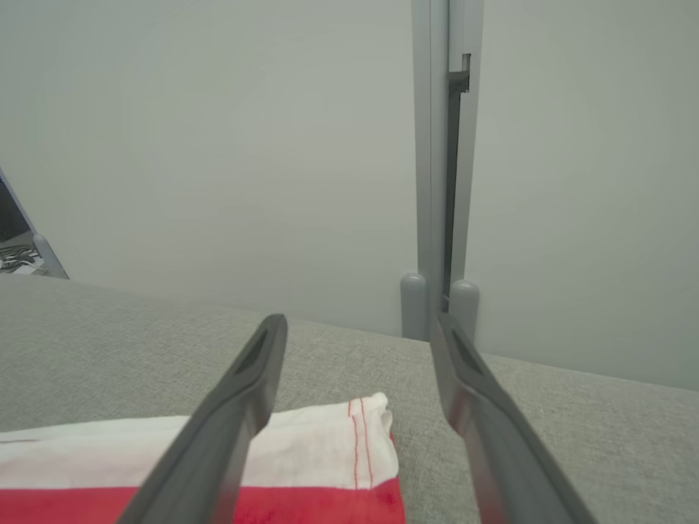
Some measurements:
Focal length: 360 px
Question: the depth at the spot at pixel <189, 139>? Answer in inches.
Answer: 22.9

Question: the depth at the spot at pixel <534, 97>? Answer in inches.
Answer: 14.6

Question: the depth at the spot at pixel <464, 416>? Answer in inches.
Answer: 3.1

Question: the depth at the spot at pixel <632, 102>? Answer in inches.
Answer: 13.3

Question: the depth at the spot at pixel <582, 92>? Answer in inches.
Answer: 13.9

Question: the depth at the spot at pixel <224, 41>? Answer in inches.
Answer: 19.0

